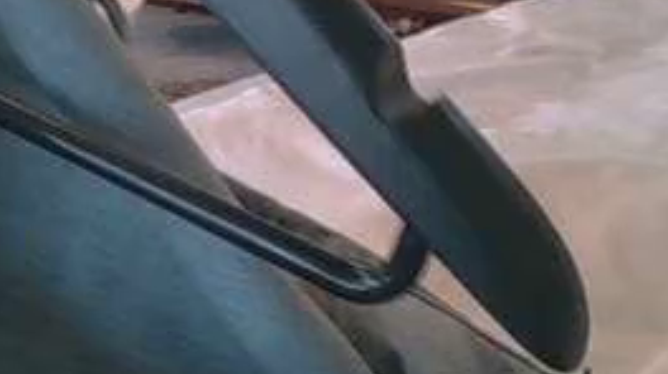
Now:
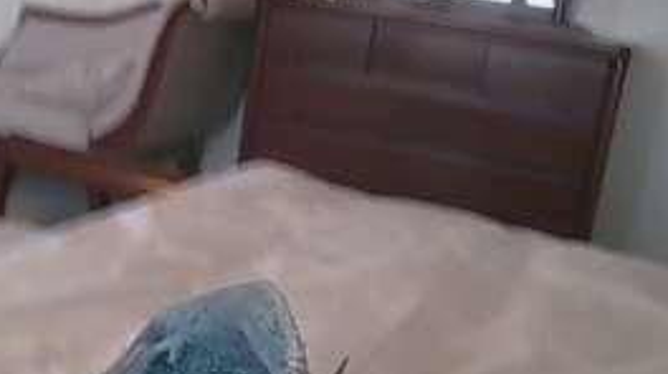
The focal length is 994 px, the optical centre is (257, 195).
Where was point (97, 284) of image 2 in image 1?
[490, 67]
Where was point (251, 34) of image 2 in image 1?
out of view
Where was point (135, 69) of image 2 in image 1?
out of view
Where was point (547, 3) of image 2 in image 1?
out of view
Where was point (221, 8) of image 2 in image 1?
out of view
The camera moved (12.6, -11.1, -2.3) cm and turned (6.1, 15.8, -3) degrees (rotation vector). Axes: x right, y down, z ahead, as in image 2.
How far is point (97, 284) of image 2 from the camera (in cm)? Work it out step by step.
In image 1: (490, 67)
Lens distortion: small
Corrected for the turn = (490, 67) rotated by (-6.1, -15.8, 3) degrees = (214, 181)
Parallax in x = 214 - 97 = 117 px
Pixels from centre = 214 - 257 = -43 px
Depth = (focal length * move right - pixels from centre * move ahead) / parallax = (994 * 12.6 - (-43) * (-2.3)) / 117 = (12524.4 - 98.9) / 117 = 12425.5 / 117 = 106.2 cm
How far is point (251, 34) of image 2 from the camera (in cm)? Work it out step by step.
In image 1: out of view, so can't triangulate
Depth ~ 329.4 cm
